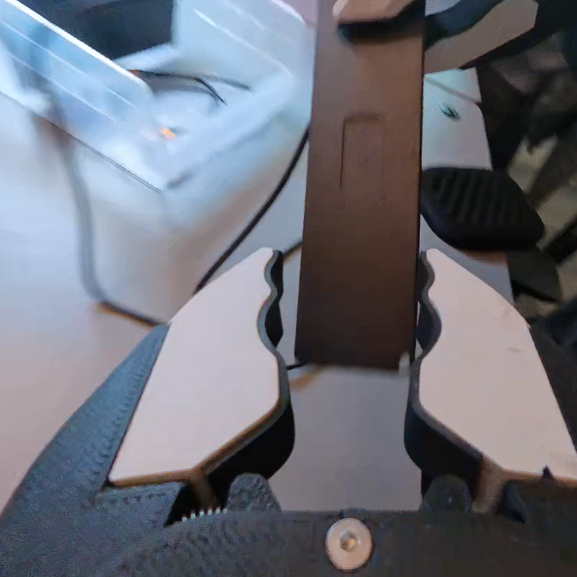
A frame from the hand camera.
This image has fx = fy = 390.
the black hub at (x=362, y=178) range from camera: 14 centimetres
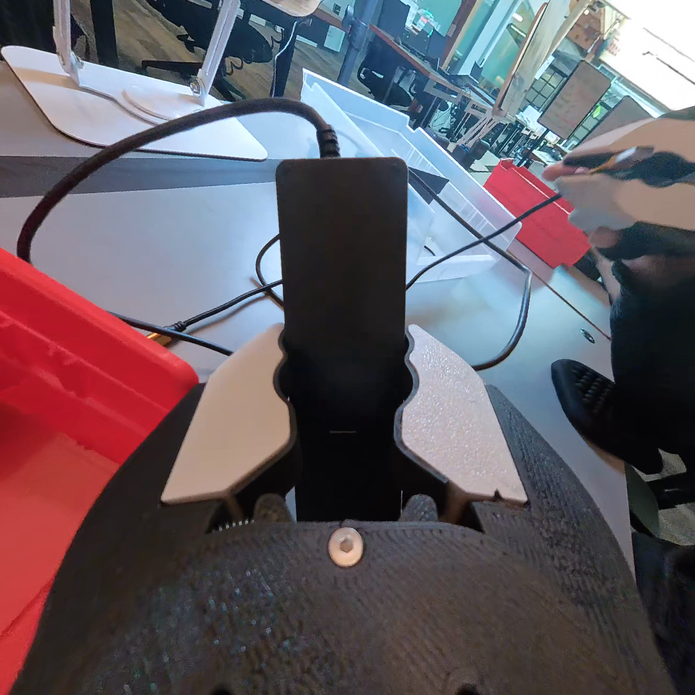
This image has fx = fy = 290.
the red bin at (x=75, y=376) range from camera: 11 centimetres
